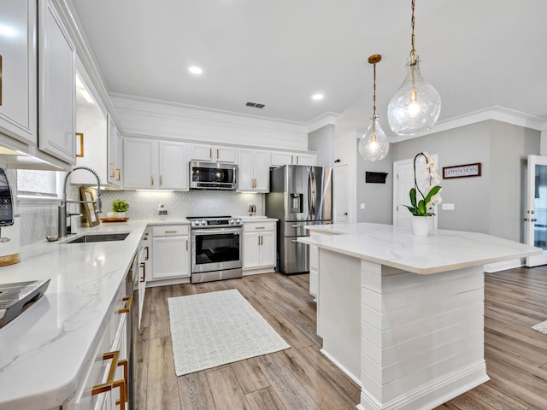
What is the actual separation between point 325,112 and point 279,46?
206 centimetres

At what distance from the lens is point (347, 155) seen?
5777 millimetres

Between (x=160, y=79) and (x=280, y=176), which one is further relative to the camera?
(x=280, y=176)

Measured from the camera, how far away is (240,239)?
4.11 meters

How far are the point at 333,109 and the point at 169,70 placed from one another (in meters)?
2.62

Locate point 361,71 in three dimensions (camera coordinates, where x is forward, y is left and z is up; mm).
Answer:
(3129, -1065, 1626)

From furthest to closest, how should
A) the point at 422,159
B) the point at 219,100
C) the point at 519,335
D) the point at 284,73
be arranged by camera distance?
the point at 422,159, the point at 219,100, the point at 284,73, the point at 519,335

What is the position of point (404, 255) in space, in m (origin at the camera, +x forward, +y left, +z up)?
(1.38, -0.70, -0.27)

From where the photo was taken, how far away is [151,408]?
152cm

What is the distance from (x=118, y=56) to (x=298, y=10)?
6.69 feet

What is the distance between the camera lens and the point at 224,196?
459 cm

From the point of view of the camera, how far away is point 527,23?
7.42ft

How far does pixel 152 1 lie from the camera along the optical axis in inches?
80.7

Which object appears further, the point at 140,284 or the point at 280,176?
the point at 280,176

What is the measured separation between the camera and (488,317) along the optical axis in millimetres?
2723

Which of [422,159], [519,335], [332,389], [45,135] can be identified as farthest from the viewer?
[422,159]

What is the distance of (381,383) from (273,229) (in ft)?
10.2

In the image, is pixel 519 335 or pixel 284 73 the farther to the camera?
pixel 284 73

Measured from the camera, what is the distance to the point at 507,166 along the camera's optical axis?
4.52m

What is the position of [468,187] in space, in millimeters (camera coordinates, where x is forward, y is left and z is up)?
(4570, -3467, 311)

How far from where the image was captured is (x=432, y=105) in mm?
2074

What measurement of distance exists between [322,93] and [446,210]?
3.32 metres

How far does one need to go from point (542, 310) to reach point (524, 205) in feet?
9.02
